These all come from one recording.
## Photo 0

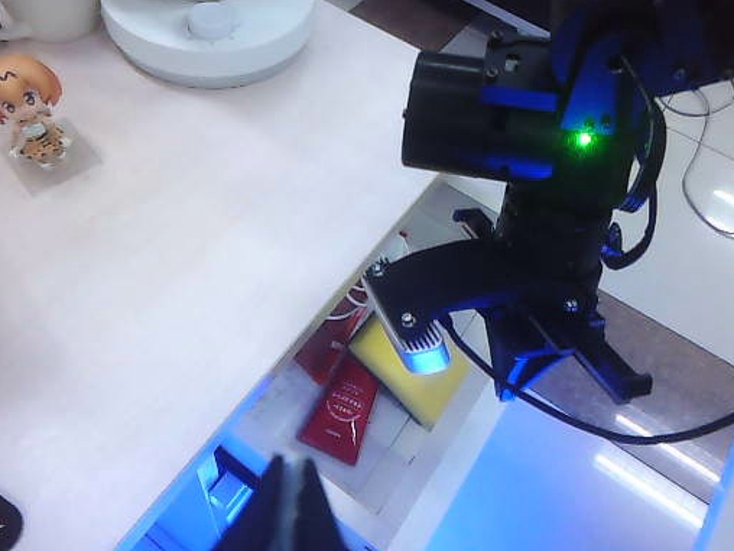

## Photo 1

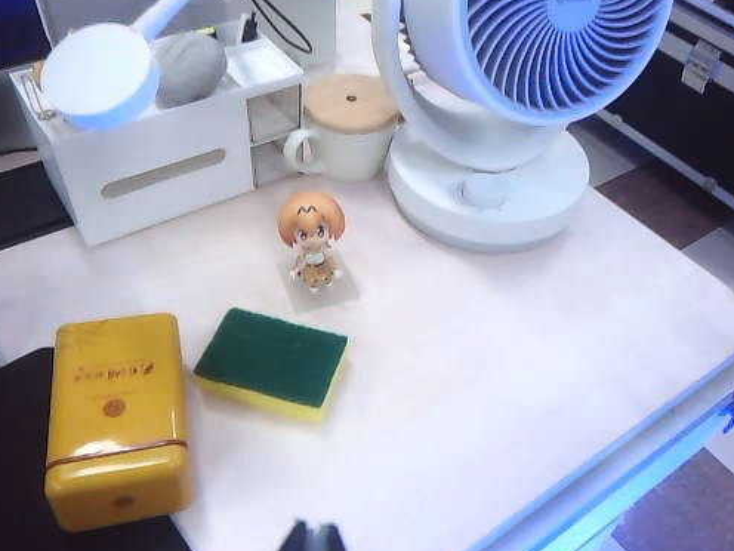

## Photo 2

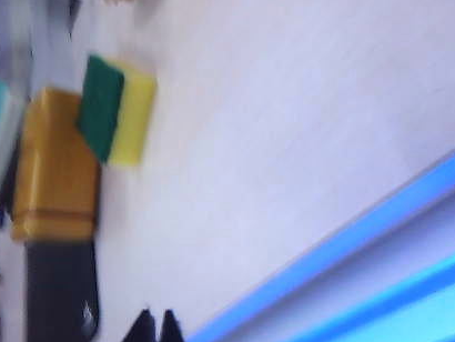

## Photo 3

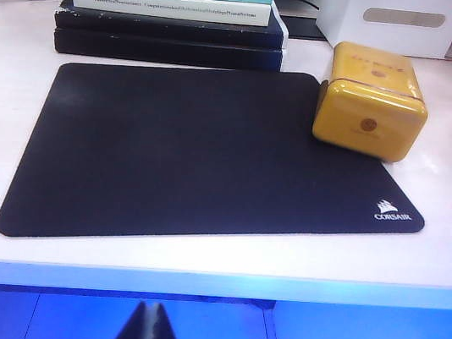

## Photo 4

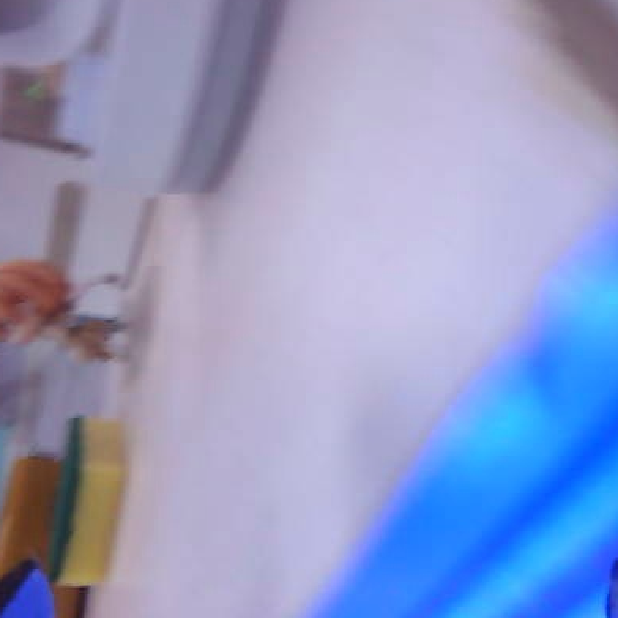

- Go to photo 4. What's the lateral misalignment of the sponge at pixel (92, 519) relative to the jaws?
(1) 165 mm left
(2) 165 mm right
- 1
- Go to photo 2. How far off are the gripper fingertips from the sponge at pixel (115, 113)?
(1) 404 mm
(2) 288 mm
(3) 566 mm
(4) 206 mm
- 2
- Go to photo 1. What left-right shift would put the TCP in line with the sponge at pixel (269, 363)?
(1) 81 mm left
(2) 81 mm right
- 1
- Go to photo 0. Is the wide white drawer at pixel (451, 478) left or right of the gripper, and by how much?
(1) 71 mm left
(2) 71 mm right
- 2
